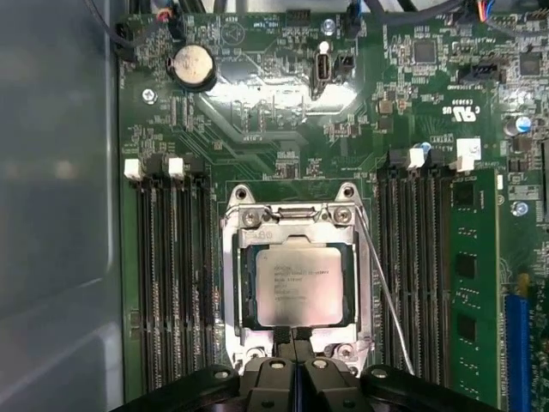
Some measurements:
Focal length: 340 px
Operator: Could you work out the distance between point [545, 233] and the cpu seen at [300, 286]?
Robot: 0.136m
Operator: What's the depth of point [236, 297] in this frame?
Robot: 0.173m
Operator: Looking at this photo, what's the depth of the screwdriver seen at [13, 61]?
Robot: not visible
